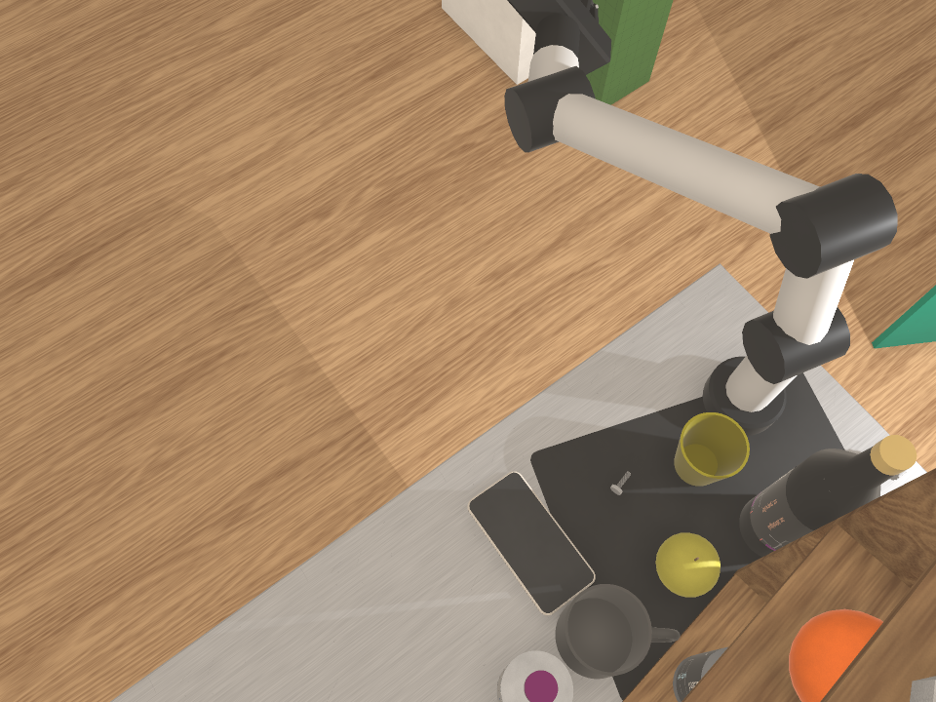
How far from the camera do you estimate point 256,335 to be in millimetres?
1709

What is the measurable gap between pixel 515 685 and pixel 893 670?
0.453 m

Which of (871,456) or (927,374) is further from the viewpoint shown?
(927,374)

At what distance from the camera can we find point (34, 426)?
1.627 metres

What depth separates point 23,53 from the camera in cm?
200.8

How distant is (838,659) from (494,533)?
17.20 inches

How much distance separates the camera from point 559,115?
85.0 centimetres

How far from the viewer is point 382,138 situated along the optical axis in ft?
6.272

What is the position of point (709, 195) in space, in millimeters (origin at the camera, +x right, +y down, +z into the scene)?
(224, -145, 766)

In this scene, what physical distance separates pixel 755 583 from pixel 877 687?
1.806 feet

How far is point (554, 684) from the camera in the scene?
0.744 metres

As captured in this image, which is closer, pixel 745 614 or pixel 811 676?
pixel 811 676

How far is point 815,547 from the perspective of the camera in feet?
2.196

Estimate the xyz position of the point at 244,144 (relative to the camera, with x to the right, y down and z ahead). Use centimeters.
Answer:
(-51.6, -47.6, 190.3)

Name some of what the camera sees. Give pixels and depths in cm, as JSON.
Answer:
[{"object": "mug", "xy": [606, 632], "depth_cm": 90.3}, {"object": "phone", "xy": [530, 543], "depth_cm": 93.6}]

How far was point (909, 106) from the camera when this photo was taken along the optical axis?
195.8cm

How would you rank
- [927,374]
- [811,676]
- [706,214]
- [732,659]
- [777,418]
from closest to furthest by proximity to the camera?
1. [811,676]
2. [732,659]
3. [777,418]
4. [927,374]
5. [706,214]

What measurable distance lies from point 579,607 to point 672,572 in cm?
11.1
